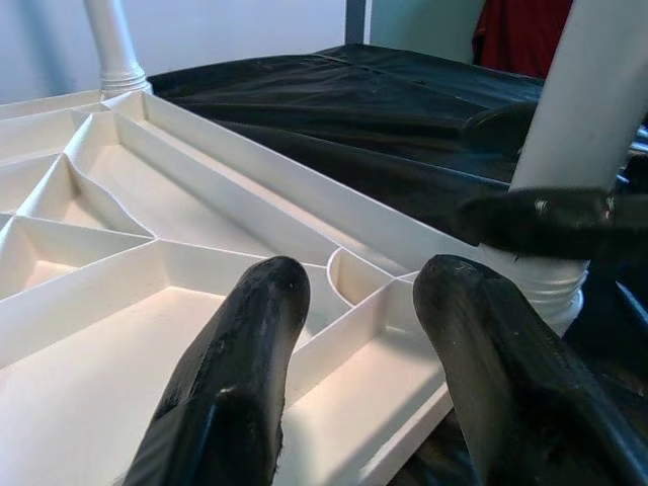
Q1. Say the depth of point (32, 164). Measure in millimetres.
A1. about 290 millimetres

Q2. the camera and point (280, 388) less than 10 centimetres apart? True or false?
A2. true

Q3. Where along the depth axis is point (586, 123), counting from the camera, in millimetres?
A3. about 132 millimetres

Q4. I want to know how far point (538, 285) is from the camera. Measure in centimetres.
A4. about 15.7 centimetres

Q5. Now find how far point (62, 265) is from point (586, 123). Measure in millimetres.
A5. about 259 millimetres

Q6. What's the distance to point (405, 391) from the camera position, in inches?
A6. about 6.6 inches

